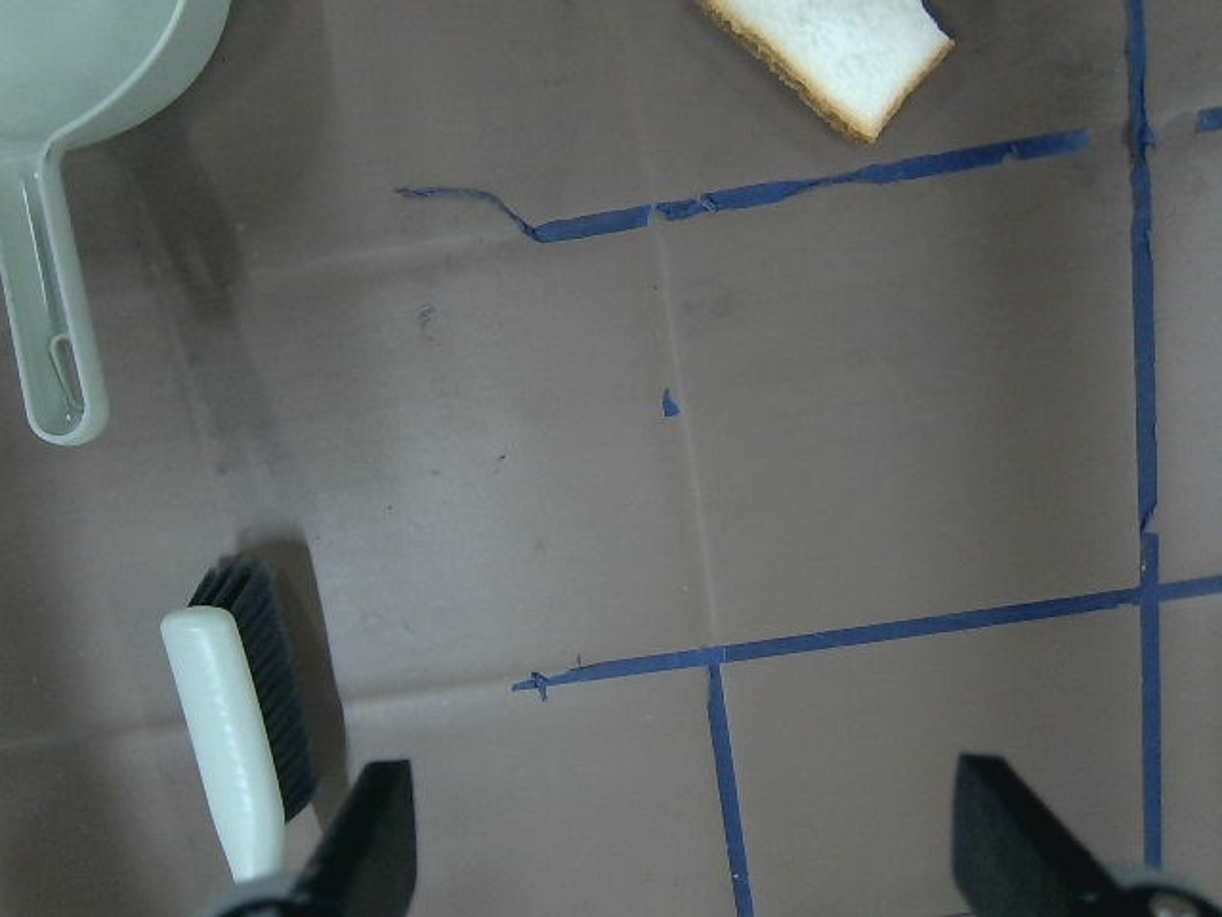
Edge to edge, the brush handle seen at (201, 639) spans 3 cm.
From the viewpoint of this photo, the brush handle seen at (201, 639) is 43 cm away.
